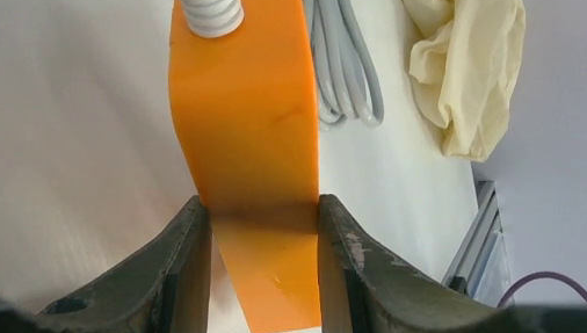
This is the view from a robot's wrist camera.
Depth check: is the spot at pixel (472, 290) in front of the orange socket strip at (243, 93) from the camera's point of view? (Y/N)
N
